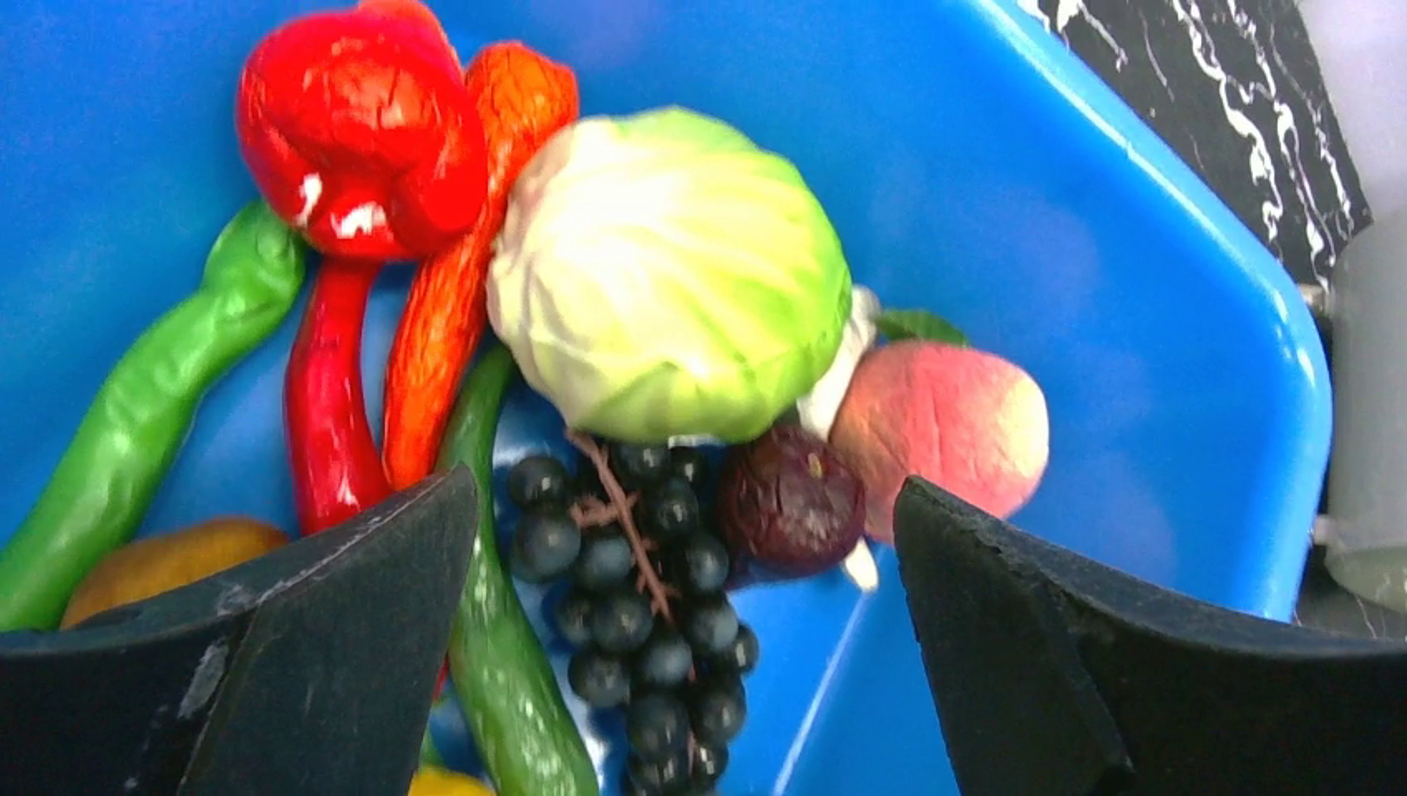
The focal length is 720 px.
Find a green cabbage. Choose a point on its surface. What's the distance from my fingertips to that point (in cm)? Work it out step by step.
Where the fingertips would meet: at (681, 495), depth ≈ 14.9 cm
Green cabbage: at (671, 274), depth ≈ 16.7 cm
Ahead = object depth - fingertip depth = 16.7 - 14.9 = 1.8 cm
Right of the fingertips ≈ -0.3 cm
Down from the fingertips ≈ -4.9 cm
Distance = √(ahead² + right² + down²) = √(1.8² + (-0.3)² + (-4.9)²) = 5.2 cm
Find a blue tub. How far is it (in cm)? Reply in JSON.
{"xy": [1027, 219], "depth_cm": 20.6}
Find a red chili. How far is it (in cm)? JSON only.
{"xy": [339, 476], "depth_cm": 18.8}
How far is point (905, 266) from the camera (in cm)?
24.0
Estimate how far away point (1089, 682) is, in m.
0.075
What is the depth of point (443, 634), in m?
0.133
